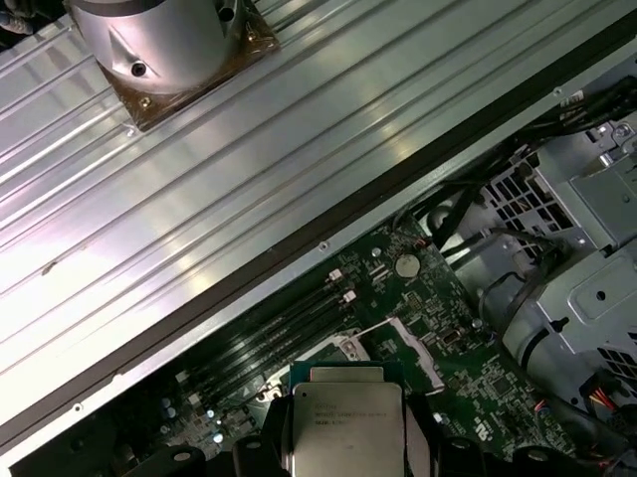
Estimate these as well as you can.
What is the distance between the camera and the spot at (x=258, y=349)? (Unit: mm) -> 327 mm, roughly.
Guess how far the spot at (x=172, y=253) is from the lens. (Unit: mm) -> 368 mm, roughly.
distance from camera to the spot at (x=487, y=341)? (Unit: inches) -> About 13 in.
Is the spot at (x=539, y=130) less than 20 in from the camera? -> Yes.
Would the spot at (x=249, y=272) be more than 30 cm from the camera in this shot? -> No.
